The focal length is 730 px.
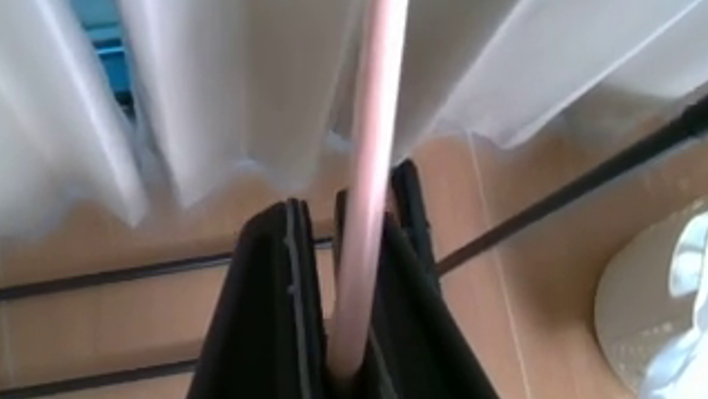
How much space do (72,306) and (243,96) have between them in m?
0.49

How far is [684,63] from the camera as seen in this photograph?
1100 millimetres

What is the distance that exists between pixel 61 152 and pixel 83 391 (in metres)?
0.40

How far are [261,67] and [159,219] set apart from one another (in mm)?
454

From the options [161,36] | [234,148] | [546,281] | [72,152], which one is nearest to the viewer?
[161,36]

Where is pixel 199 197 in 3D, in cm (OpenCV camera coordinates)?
(-25.5, -0.4, 118.1)

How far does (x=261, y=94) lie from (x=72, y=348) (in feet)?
1.78

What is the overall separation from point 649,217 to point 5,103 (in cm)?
108.1

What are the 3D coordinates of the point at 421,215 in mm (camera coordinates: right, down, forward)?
(111, 28, 1272)

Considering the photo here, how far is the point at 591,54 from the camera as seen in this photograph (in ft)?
3.29

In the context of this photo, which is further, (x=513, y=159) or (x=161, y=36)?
(x=513, y=159)

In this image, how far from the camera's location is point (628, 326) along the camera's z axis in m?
1.14

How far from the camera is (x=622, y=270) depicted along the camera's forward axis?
3.987 feet

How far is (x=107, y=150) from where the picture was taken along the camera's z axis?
2.822 ft

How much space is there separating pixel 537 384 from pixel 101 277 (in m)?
0.75

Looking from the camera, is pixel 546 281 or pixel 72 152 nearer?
pixel 72 152

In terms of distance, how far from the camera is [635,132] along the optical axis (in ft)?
4.49

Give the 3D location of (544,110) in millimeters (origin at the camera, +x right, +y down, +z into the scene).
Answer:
(285, -134, 1173)

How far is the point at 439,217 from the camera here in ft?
4.28

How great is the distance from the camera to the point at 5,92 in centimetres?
82.4

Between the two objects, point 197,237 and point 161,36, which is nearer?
point 161,36

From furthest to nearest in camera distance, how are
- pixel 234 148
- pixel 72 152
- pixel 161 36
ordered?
1. pixel 234 148
2. pixel 72 152
3. pixel 161 36

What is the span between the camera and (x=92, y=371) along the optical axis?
113.4 cm
